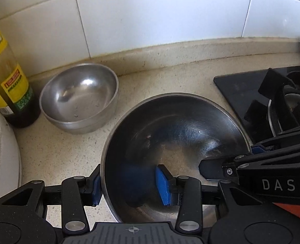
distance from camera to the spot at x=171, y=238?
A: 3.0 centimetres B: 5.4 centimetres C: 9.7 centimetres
B: 5.4 centimetres
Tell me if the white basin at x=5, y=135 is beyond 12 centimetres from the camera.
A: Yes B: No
A: Yes
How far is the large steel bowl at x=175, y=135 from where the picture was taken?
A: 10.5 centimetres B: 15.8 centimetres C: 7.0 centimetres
B: 15.8 centimetres
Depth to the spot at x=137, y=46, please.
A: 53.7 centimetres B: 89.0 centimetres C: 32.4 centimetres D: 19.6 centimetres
C: 32.4 centimetres
